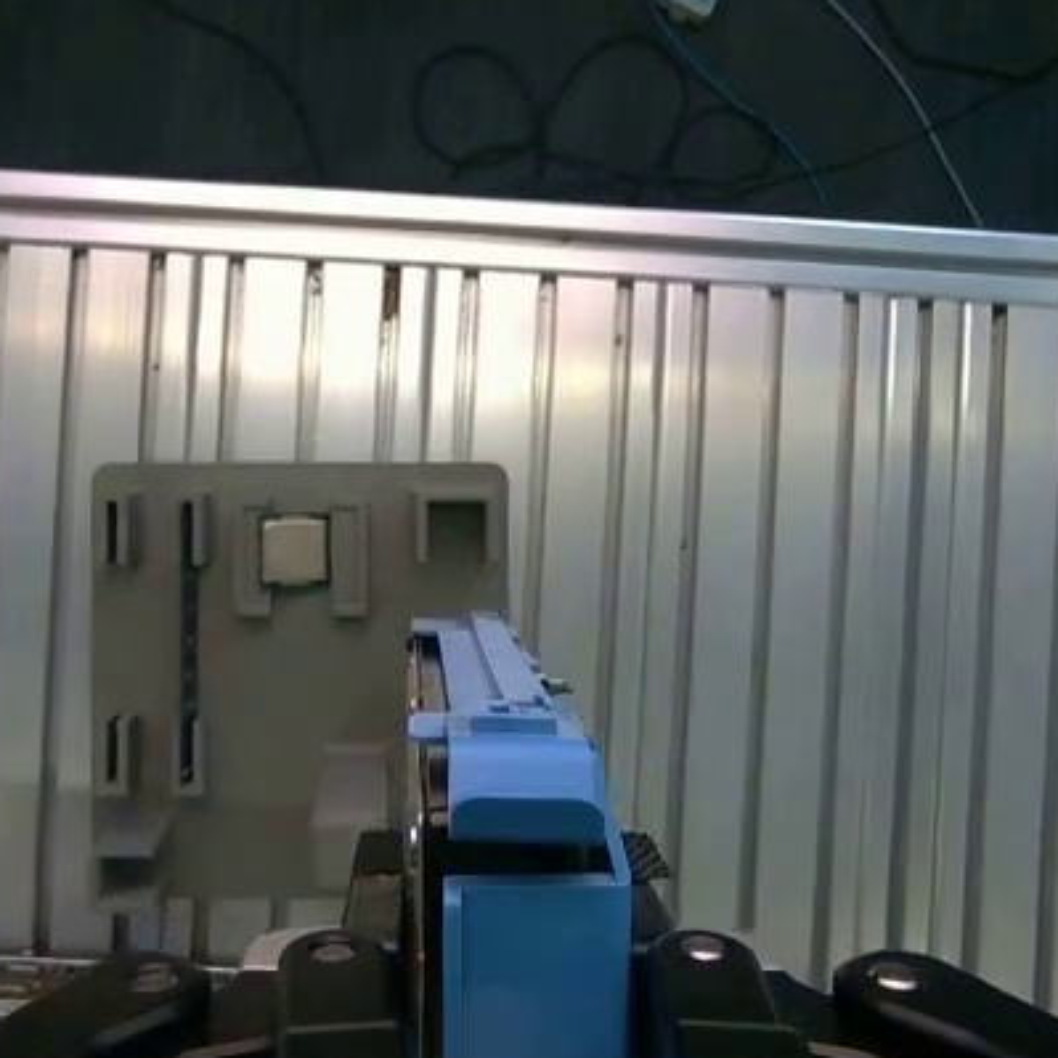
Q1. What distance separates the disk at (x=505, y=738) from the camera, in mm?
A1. roughly 134 millimeters

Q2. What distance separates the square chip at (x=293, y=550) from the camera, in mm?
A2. roughly 517 millimeters

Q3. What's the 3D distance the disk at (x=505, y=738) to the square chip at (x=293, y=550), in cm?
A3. roughly 39.1 centimeters

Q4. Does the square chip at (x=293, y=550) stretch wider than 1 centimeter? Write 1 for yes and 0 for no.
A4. 1

